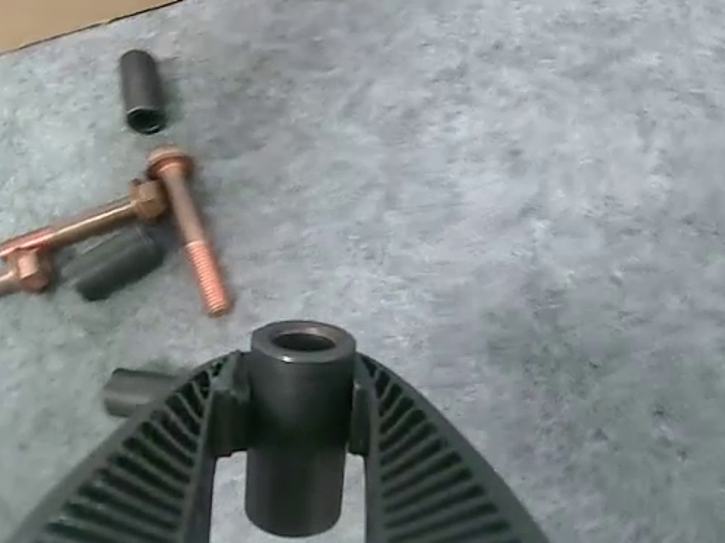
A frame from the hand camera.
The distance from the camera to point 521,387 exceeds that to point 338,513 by 3.5 inches.
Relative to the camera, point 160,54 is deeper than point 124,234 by 2.1 inches.
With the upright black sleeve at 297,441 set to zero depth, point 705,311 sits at 4.1 inches.
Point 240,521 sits 8.7 inches from the camera.
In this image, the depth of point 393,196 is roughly 10.2 inches.
